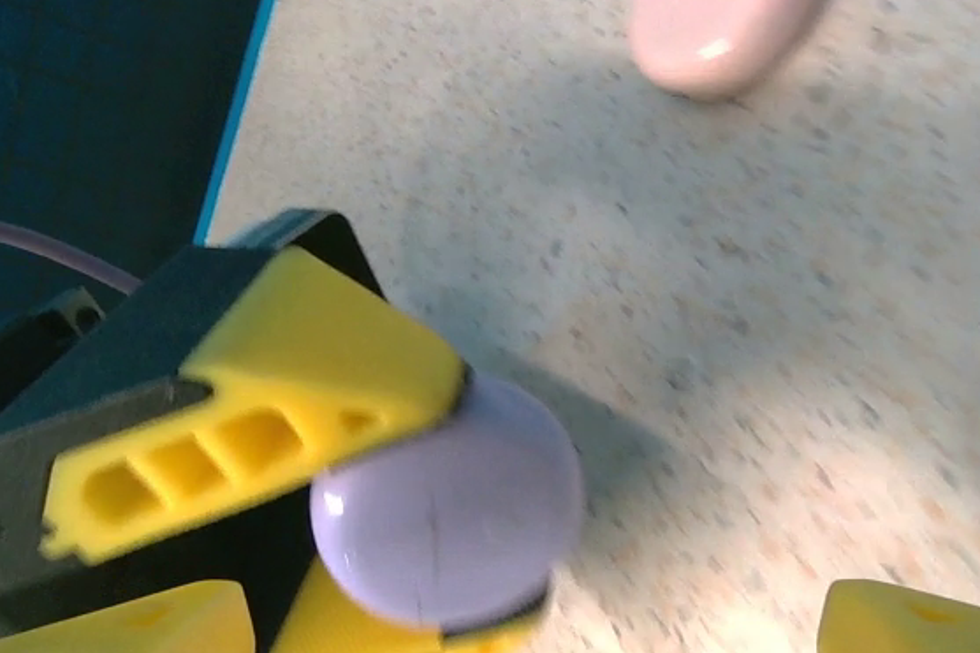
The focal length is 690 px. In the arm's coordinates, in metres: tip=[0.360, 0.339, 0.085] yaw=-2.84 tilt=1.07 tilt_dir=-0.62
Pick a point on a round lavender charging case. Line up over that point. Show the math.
Round lavender charging case: at (451, 521)
Going straight down, the gripper lands at: (797, 602)
Error right in the image: about -0.022 m
Error up in the image: about 0.014 m
Image right, in the arm's axes = (cos(yaw), sin(yaw)) = (cos(-2.84), sin(-2.84)) = (-0.955, -0.297)
Image up, in the arm's axes = (-sin(yaw), cos(yaw)) = (0.297, -0.955)
Move = error right * image right + error up * image up = -0.022 * (-0.955, -0.297) + 0.014 * (0.297, -0.955) = (0.025, -0.007) m
Goal = tip + move = (0.360, 0.339) + (0.025, -0.007) = (0.385, 0.332) m
Distance to move = sqrt(0.025^2 + (-0.007)^2) = 0.026 m
Lined up to begin with (within 0.02 m)? 0.026 >= 0.02, so no
